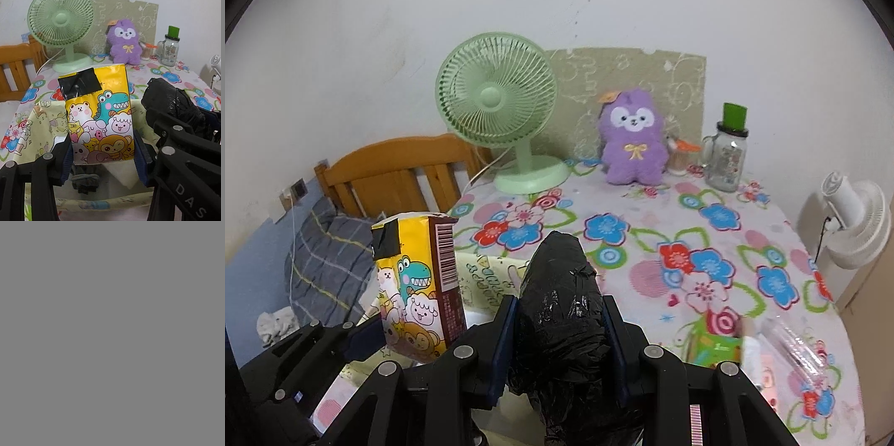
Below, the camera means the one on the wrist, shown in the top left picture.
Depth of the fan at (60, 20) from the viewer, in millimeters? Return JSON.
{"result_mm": 321}
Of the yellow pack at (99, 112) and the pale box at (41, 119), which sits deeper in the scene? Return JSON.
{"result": "pale box"}
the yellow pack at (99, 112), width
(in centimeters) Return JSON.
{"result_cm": 4.7}
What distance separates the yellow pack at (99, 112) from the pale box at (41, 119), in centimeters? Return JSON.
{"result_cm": 14.9}
